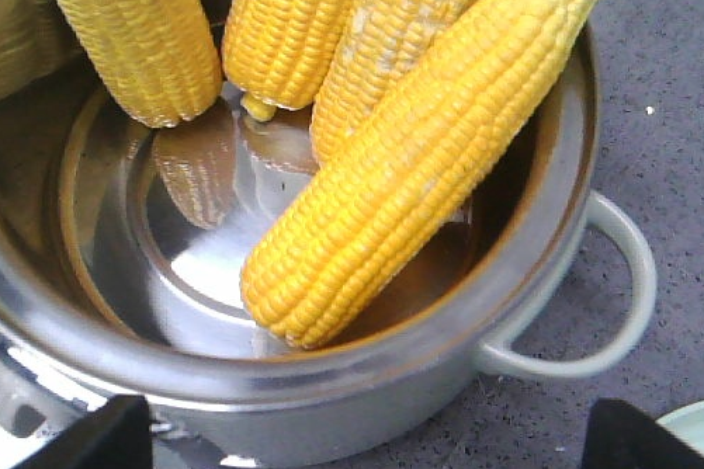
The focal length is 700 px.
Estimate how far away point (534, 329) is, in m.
0.361
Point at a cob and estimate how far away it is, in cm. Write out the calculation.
Position in the image: (287, 14)
Opposite edges: (231, 9), (333, 48)
Size in pixels = sqrt((333 - 231)^2 + (48 - 9)^2) = 109 px
True size ≈ 4.4 cm
Distance from the camera = focal length * true size / size in pixels = 700 * 4.4 / 109 = 28.3 cm
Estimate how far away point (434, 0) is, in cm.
25.2
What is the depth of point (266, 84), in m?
0.298
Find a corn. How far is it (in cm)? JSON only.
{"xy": [135, 14], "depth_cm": 25.8}
